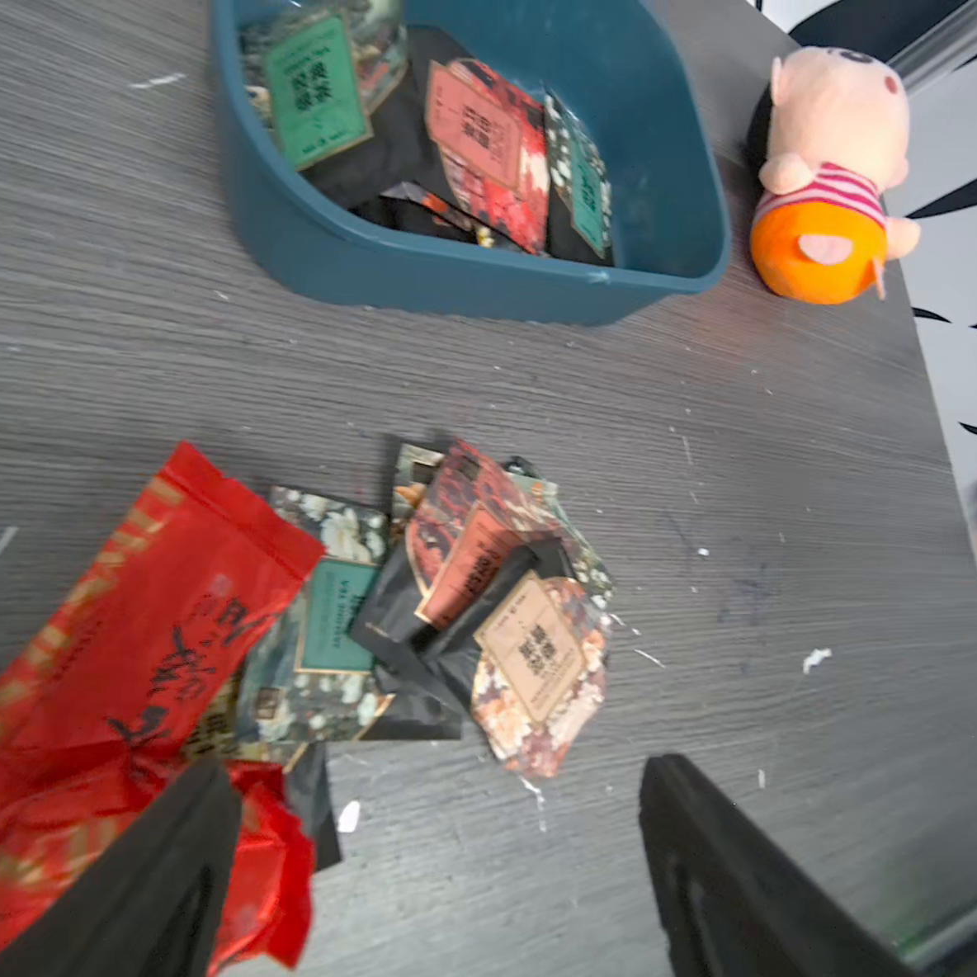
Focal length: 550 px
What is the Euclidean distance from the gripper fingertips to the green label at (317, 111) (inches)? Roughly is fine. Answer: 8 in
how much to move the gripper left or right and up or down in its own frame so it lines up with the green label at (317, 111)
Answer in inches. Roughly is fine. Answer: left: 2 in, then up: 4 in
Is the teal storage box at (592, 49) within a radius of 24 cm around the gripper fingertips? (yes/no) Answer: no
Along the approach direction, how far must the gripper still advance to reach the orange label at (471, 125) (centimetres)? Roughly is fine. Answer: 21 cm
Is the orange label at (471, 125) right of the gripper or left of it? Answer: right
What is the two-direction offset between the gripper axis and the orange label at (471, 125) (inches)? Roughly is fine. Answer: right: 1 in, then up: 4 in
